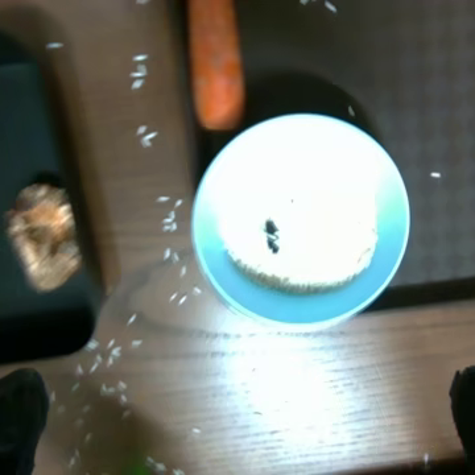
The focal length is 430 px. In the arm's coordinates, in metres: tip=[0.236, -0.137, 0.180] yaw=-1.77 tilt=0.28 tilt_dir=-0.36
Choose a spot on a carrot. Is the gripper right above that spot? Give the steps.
Carrot: at (214, 34)
Going straight down, the gripper lands at: (236, 241)
Gap right in the image ~ -0.013 m
Gap up in the image ~ 0.119 m
Image right, in the arm's axes = (cos(yaw), sin(yaw)) = (cos(-1.77), sin(-1.77)) = (-0.198, -0.980)
Image up, in the arm's axes = (-sin(yaw), cos(yaw)) = (0.980, -0.198)
Move = gap right * image right + gap up * image up = -0.013 * (-0.198, -0.980) + 0.119 * (0.980, -0.198) = (0.119, -0.011) m
Target = tip + move = (0.236, -0.137) + (0.119, -0.011) = (0.355, -0.148) m
Length of the move = sqrt(0.119**2 + (-0.011)**2) = 0.120 m
Lined up (within 0.02 m)? 0.120 >= 0.02, so no
